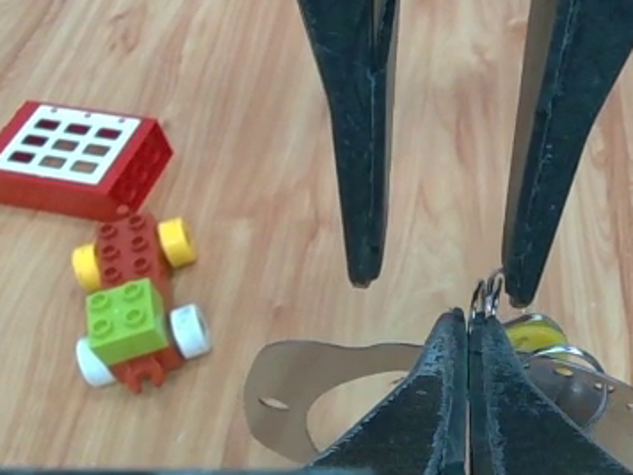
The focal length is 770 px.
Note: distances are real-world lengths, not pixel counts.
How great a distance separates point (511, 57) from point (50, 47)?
35.0 centimetres

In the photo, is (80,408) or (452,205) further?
(452,205)

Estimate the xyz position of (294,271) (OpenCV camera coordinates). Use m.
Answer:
(-0.011, 0.020, 0.458)

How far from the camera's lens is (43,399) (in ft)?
1.445

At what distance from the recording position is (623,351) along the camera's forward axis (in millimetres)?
381

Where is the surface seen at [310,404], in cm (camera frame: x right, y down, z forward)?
(-0.2, 8.5, 39.9)

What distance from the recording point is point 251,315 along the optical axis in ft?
1.461

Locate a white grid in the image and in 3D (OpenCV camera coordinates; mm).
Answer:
(72, 155), at (-143, -49, 505)

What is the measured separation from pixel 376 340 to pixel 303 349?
0.039m

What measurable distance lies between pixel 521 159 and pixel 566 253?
0.997ft

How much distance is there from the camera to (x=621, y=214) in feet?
1.420

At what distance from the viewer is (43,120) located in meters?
0.531

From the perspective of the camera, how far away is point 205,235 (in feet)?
1.603

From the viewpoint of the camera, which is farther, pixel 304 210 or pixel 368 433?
pixel 304 210

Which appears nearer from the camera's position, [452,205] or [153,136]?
[452,205]

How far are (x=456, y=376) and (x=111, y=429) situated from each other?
1.122ft

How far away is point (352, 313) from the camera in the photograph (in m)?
0.432

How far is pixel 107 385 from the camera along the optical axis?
17.20 inches
